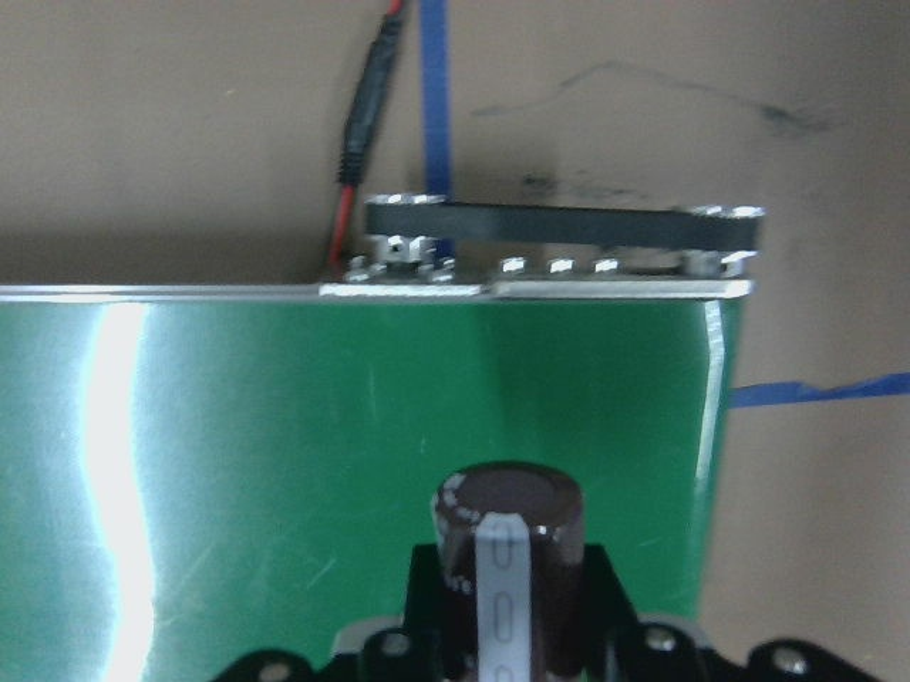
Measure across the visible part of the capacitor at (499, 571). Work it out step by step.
Physical span ≈ 2.8 cm
Edges: (442, 571), (582, 571)
Apparent span = 582 − 442 = 140 px
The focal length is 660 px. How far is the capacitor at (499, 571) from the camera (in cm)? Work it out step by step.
Depth = focal length × physical span / apparent span = 660 × 2.8 / 140 = 13.2 cm
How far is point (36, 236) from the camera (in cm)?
27.6
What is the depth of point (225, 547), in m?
0.243
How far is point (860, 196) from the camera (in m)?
0.306
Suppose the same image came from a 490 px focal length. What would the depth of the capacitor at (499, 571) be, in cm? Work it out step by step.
Depth = focal length × physical span / apparent span = 490 × 2.8 / 140 = 9.8 cm
